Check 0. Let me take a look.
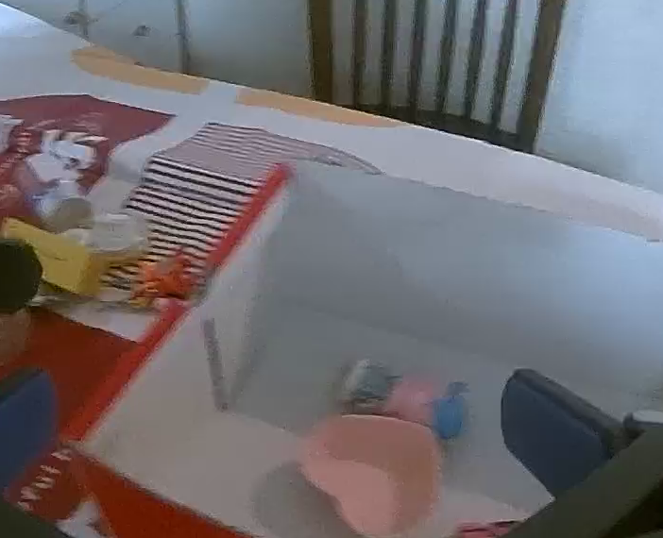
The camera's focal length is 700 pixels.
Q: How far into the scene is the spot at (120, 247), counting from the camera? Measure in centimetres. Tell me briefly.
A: 47.7 cm from the camera.
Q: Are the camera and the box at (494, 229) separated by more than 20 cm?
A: Yes
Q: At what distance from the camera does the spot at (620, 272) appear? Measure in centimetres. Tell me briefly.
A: Depth: 35.6 cm.
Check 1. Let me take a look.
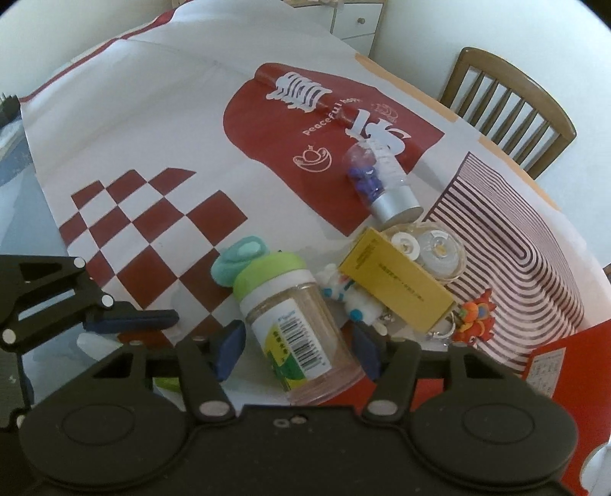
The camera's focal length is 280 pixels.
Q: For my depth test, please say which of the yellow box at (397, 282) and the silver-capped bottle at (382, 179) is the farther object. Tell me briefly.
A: The silver-capped bottle is the farther one.
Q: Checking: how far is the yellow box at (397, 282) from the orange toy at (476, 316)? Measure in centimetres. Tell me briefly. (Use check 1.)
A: About 8.0 cm, straight-line.
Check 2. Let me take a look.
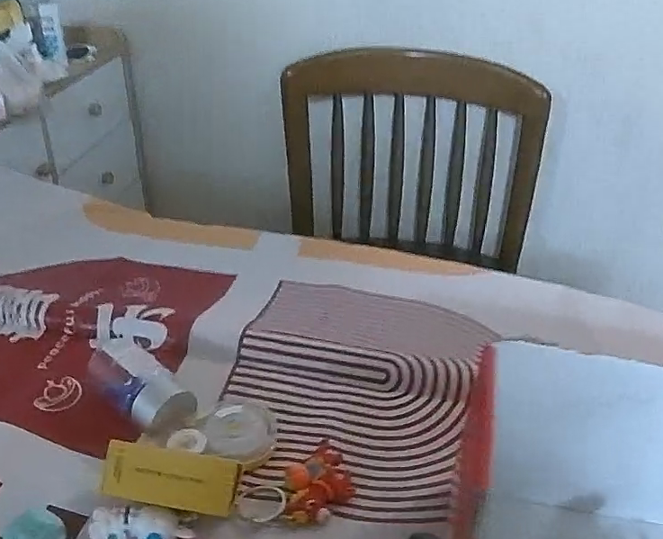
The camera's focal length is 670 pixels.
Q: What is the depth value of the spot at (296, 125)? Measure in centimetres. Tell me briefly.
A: Depth: 113.1 cm.
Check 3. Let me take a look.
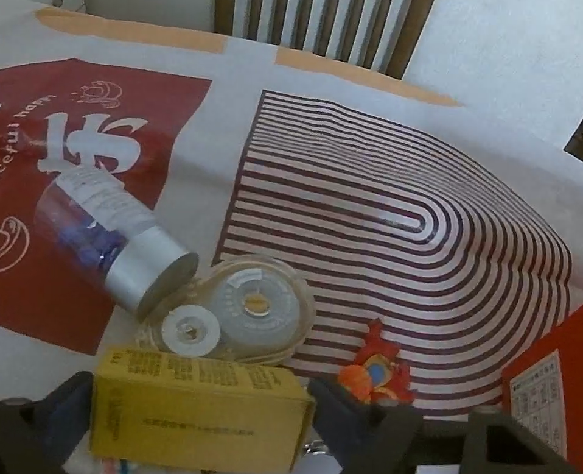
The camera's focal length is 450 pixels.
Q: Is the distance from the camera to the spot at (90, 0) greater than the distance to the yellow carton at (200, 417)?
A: Yes
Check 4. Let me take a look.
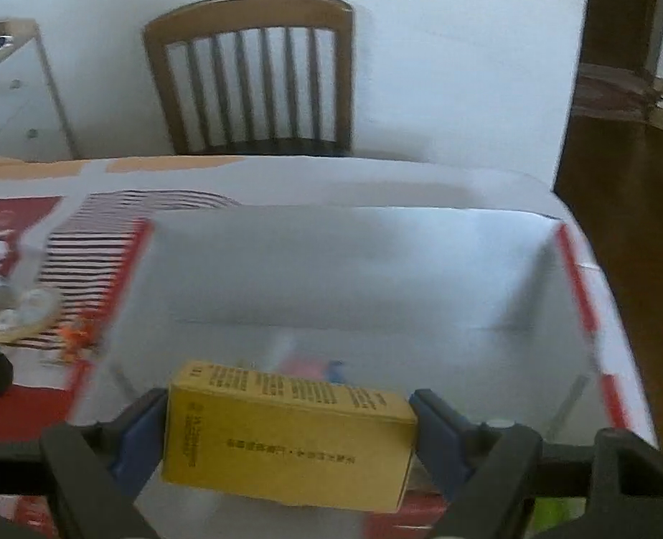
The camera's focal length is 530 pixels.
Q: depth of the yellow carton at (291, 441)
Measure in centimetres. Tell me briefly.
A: That's 12.5 cm.
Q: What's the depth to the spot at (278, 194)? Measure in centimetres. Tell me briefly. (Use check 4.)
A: It's roughly 52.8 cm from the lens.
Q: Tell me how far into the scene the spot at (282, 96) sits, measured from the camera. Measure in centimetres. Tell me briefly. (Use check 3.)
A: Maybe 30.9 cm.
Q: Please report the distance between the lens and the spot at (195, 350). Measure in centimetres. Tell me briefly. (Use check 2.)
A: It's about 45.9 cm away.
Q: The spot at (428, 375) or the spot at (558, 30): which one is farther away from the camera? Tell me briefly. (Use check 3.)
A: The spot at (558, 30) is the farther one.
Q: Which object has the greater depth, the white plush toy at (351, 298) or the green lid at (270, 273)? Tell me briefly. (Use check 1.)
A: I think the white plush toy.
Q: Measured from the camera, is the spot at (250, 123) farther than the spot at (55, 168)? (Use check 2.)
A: Yes
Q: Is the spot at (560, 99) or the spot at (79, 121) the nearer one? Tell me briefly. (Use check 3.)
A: Pretty sure it's the spot at (79, 121).
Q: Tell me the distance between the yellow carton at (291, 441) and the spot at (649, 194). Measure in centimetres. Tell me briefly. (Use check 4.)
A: Looks like 211.3 cm.
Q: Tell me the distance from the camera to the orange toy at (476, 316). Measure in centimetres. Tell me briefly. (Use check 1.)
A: The depth is 17.6 cm.
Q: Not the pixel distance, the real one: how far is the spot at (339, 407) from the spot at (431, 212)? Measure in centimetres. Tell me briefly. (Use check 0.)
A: Estimated: 12.1 cm.
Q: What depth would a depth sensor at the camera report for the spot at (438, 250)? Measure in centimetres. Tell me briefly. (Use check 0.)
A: 39.2 cm.
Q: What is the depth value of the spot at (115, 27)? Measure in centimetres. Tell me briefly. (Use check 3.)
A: It's 33.8 cm away.
